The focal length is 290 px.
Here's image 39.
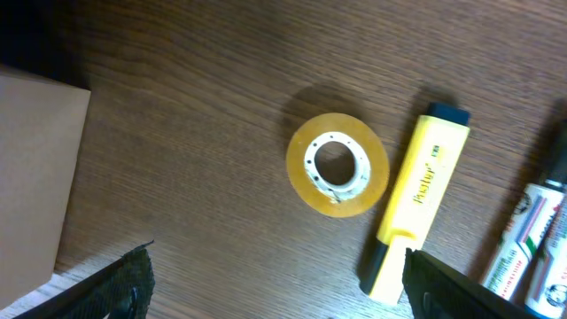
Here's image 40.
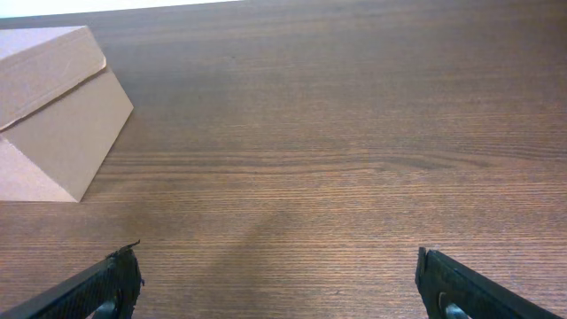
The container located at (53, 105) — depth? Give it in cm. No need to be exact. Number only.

23

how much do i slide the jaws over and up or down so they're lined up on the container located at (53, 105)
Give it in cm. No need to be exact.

left by 19, up by 1

